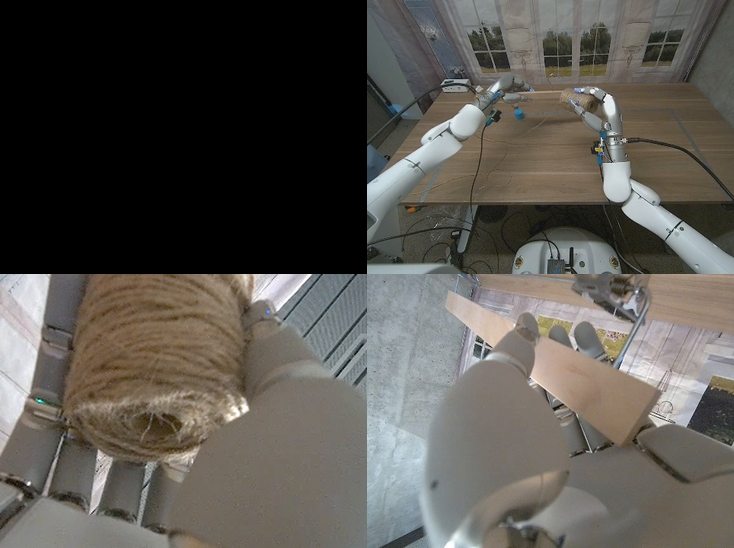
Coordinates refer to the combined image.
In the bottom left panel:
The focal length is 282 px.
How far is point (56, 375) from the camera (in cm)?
10.5
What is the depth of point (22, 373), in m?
0.603
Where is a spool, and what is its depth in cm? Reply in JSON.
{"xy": [163, 326], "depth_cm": 8.5}
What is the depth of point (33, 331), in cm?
57.9
